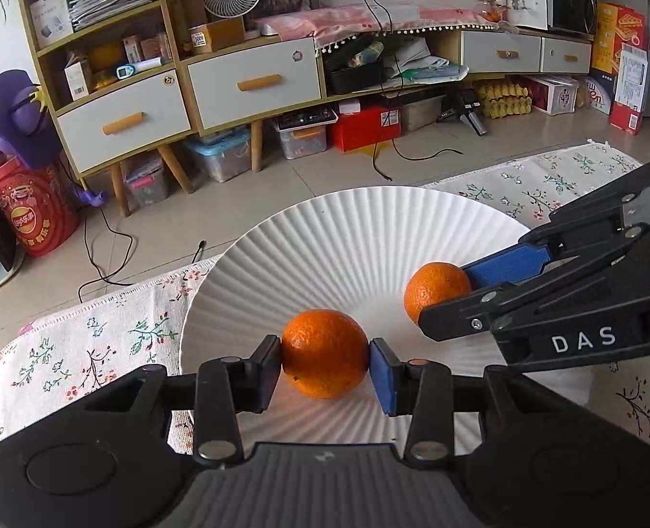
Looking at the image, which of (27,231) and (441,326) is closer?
(441,326)

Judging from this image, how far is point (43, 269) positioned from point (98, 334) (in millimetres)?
951

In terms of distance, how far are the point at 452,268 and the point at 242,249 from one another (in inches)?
4.85

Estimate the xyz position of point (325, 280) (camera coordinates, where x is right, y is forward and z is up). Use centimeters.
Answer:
(0.1, 22.2, -1.0)

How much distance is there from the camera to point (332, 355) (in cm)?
14.4

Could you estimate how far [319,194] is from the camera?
0.970m

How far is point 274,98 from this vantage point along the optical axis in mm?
947

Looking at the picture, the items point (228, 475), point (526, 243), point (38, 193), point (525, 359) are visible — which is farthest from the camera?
point (38, 193)

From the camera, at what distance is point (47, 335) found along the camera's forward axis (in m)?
0.230

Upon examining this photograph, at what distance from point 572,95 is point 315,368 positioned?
187.9 cm

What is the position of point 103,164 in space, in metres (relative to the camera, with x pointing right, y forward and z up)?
(-0.626, 0.851, 0.281)

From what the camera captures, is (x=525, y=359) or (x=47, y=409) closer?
(x=525, y=359)

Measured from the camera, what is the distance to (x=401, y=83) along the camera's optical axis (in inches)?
40.45

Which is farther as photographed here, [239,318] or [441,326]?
[239,318]

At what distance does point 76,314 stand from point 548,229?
13.00 inches

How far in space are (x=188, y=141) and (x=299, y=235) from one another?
948 millimetres

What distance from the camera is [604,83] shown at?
1292 millimetres

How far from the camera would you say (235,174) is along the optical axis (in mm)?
1091

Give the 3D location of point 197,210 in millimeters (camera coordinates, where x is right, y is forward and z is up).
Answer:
(-367, 986, 155)

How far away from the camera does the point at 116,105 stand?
0.770 m

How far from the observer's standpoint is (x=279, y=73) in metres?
0.903

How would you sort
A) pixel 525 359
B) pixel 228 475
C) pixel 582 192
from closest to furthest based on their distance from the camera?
pixel 228 475
pixel 525 359
pixel 582 192

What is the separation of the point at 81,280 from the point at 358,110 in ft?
3.185
